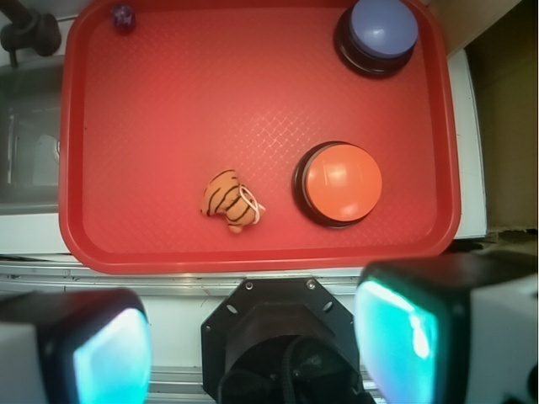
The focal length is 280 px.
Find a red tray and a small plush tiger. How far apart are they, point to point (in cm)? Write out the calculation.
Red tray: pixel (184, 93), depth ≈ 28.7 cm
Small plush tiger: pixel (231, 201), depth ≈ 25.2 cm
Offset in the image plane ≈ 12.5 cm
Depth offset = 28.7 - 25.2 = 3.5 cm
Distance = √(offset in the image plane² + depth offset²) = √(12.5² + 3.5²) = 13.0 cm
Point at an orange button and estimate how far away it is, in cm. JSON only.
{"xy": [340, 182], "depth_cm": 25.6}
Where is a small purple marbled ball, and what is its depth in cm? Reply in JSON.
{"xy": [124, 17], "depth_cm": 27.9}
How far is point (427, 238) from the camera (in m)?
0.29
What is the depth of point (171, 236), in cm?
28.3
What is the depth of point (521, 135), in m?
0.26
